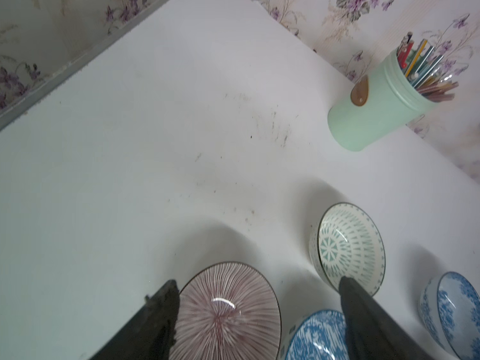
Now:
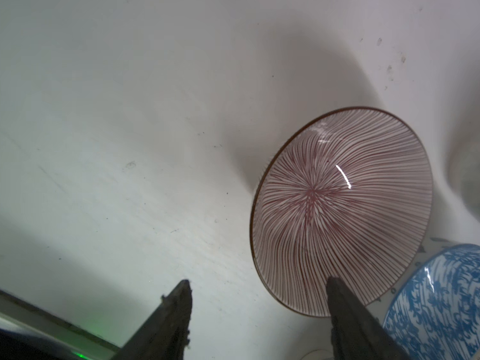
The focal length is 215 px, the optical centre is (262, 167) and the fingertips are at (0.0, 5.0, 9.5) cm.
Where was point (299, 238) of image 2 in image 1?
[216, 358]
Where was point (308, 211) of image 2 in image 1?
[218, 334]
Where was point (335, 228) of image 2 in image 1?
[241, 338]
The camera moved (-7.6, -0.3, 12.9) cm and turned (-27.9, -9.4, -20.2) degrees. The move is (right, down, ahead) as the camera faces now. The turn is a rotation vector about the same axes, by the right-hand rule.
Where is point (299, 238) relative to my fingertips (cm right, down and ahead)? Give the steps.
Same point in image 1: (216, 358)
Lens distortion: small
Without the rotation = (216, 358) rotated by (27.9, 9.4, 20.2) degrees = (226, 204)
Parallax in x = 226 - 299 = -73 px
Pixels from centre = 226 - 262 = -36 px
Depth = (focal length * move right - pixels from centre * move ahead) / parallax = (215 * (-7.6) - (-36) * 12.9) / (-73) = (-1634 - (-464.4)) / (-73) = -1169.6 / (-73) = 16.0 cm
Right of the camera ~ 2.8 cm
Down from the camera ~ 4.9 cm
Offset = (right, down, depth) - fingertips = (2.8, 4.9, 16.0) - (0.0, 5.0, 9.5) = (2.8, -0.1, 6.5) cm
Between the fingers? no
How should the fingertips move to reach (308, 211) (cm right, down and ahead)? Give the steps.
Same point in image 1: (218, 334)
Lens distortion: small
Without the rotation = (218, 334) rotated by (27.9, 9.4, 20.2) degrees = (231, 190)
Parallax in x = 231 - 308 = -77 px
Pixels from centre = 231 - 262 = -31 px
Depth = (focal length * move right - pixels from centre * move ahead) / parallax = (215 * (-7.6) - (-31) * 12.9) / (-77) = (-1634 - (-399.9)) / (-77) = -1234.1 / (-77) = 16.0 cm
Right of the camera ~ 3.5 cm
Down from the camera ~ 3.1 cm
Offset = (right, down, depth) - fingertips = (3.5, 3.1, 16.0) - (0.0, 5.0, 9.5) = (3.5, -1.9, 6.5) cm
Between the fingers? no
